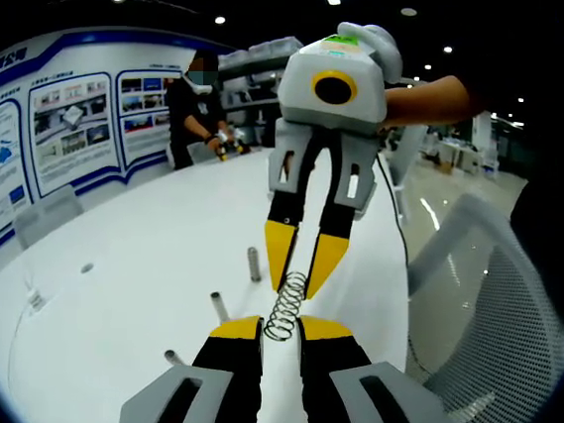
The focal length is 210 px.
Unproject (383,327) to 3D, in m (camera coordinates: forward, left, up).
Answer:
(0.212, -0.128, -0.144)

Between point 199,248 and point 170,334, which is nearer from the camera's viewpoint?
point 170,334

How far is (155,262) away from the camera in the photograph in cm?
35.0

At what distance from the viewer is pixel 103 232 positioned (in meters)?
0.470

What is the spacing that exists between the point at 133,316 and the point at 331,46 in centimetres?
38.1

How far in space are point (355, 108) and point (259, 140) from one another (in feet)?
8.433

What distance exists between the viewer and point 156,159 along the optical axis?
2097 millimetres

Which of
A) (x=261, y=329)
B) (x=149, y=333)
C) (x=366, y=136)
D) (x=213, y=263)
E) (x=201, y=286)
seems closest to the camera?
(x=261, y=329)

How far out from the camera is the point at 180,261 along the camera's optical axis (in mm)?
356

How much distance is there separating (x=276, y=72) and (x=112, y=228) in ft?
10.015

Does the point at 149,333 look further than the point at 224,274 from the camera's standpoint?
No

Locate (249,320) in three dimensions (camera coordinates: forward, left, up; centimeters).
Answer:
(9.4, 1.6, -5.5)

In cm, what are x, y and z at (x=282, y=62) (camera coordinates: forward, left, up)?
(210.9, -2.7, 182.6)

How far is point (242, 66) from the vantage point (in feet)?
7.184

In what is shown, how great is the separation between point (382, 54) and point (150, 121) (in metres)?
2.557

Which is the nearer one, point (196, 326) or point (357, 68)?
point (357, 68)

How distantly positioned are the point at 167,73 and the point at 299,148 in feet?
9.137

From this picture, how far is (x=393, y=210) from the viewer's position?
52.0 centimetres

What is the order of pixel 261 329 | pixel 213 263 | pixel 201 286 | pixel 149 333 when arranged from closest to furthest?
pixel 261 329
pixel 149 333
pixel 201 286
pixel 213 263

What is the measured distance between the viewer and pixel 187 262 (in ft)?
1.164

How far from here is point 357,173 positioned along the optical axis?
0.484ft

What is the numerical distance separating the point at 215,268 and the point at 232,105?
259.9cm

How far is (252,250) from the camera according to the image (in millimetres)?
287
